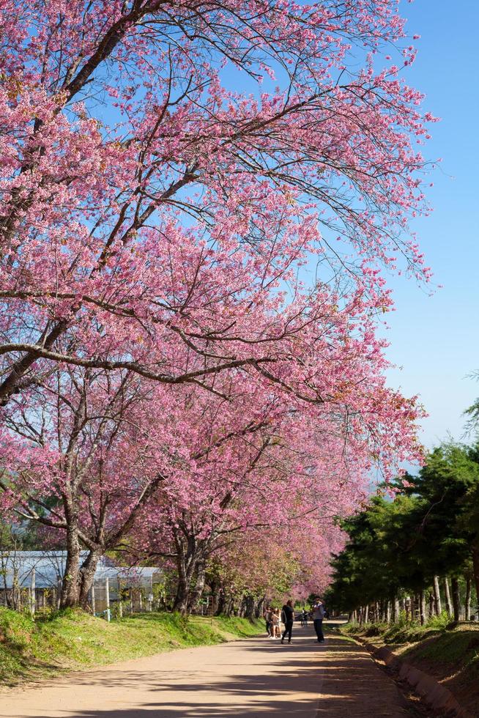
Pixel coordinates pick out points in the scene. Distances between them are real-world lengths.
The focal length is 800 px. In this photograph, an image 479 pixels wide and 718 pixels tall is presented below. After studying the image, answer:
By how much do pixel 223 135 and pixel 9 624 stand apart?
992cm

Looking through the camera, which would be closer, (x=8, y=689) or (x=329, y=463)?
(x=8, y=689)

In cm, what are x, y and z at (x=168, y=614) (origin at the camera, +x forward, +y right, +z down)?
(2716, -241, 870)

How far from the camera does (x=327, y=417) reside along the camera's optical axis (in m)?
21.8

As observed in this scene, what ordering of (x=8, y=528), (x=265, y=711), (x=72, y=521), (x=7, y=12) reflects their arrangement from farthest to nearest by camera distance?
1. (x=8, y=528)
2. (x=72, y=521)
3. (x=7, y=12)
4. (x=265, y=711)

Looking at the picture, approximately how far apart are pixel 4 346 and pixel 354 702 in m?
6.67

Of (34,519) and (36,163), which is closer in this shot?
(36,163)

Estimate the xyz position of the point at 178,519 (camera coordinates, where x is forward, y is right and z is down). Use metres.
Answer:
(27.39, -2.10, 5.53)

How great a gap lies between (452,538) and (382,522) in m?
9.47

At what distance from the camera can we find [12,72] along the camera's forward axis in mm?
11961

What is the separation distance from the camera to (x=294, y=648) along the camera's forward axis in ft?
86.0

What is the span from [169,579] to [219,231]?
3874 cm

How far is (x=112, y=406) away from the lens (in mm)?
20641

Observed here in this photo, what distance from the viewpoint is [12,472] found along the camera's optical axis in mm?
21125

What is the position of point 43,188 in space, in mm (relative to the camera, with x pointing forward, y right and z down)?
(10086, -2479, -2155)

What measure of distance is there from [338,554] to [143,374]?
4811 centimetres

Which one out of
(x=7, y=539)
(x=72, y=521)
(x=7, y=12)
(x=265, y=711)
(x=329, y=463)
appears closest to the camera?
(x=265, y=711)

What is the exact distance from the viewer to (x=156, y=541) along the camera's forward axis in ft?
107

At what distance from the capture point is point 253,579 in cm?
4269

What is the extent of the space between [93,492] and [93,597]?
903cm

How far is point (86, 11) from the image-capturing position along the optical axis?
12445 mm

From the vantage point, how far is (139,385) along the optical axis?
21578 millimetres

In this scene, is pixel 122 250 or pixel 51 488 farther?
pixel 51 488
